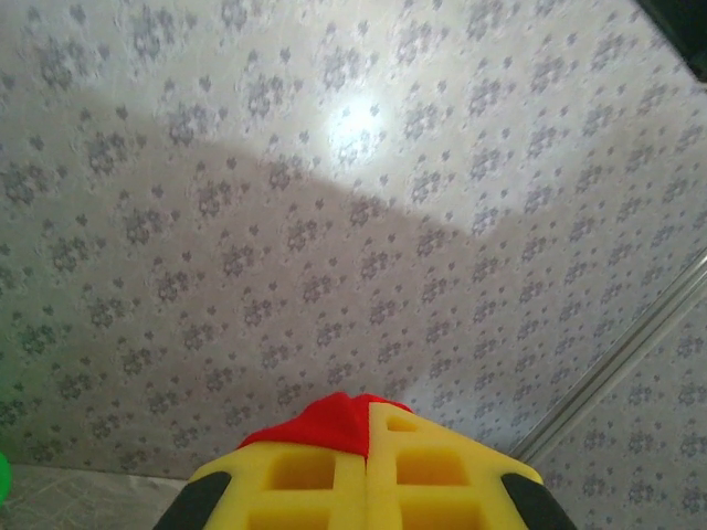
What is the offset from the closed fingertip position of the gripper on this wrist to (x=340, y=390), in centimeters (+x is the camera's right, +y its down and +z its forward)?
(-3.1, 17.2, 62.8)

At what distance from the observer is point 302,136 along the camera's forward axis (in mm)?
491

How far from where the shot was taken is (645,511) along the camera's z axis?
2.504ft

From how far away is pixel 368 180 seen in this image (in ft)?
1.777

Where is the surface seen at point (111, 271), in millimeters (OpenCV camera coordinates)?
(-293, 6, 508)

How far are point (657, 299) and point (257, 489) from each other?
979mm

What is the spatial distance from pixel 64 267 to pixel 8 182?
105 millimetres

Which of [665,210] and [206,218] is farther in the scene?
[665,210]

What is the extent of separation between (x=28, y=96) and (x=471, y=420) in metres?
0.852

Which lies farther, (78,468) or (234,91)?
(78,468)

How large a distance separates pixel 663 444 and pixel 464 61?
0.758 metres

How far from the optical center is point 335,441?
0.238 feet

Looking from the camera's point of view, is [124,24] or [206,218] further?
[206,218]

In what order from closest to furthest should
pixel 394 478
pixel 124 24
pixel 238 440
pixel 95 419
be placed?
pixel 394 478 < pixel 124 24 < pixel 95 419 < pixel 238 440

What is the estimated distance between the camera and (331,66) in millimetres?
462

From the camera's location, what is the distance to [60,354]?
1.786 ft

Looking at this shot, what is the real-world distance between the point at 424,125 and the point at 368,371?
15.73 inches

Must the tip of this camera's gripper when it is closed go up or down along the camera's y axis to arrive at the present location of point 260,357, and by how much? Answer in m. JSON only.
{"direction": "down", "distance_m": 0.099}

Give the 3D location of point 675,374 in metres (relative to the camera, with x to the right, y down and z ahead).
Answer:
(0.587, 0.202, 0.794)

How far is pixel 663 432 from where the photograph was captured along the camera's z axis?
78.1cm

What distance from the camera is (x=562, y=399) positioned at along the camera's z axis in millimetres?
923

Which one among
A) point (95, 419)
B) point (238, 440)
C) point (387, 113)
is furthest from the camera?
point (238, 440)

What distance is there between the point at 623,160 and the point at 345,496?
28.67 inches

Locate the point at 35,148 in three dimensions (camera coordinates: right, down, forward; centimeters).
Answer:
(-31.9, -11.6, 42.3)

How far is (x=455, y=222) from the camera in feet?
2.005

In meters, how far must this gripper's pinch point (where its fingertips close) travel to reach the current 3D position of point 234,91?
0.435

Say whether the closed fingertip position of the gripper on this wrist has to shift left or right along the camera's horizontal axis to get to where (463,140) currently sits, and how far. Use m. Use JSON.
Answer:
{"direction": "right", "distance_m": 0.131}
